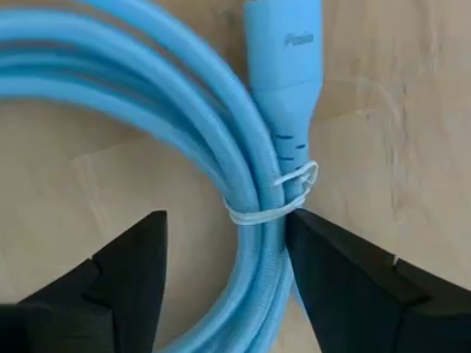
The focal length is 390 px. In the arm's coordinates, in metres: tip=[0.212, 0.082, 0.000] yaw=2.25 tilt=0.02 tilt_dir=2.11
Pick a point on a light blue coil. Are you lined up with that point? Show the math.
Light blue coil: pixel (62, 59)
Spot straight below the gripper: (228, 223)
Gap right in the picture: about -0.042 m
Gap up in the picture: about 0.045 m
Picture right, in the arm's axes = (cos(yaw), sin(yaw)) = (cos(2.25), sin(2.25)) = (-0.628, 0.778)
Picture up, in the arm's axes = (-sin(yaw), cos(yaw)) = (-0.778, -0.628)
Move = gap right * picture right + gap up * picture up = -0.042 * (-0.628, 0.778) + 0.045 * (-0.778, -0.628) = (-0.009, -0.061) m
New position = tip + move = (0.212, 0.082) + (-0.009, -0.061) = (0.203, 0.021) m
Distance to move = sqrt((-0.009)^2 + (-0.061)^2) = 0.062 m
Lined up (within 0.02 m)? 0.062 >= 0.02, so no
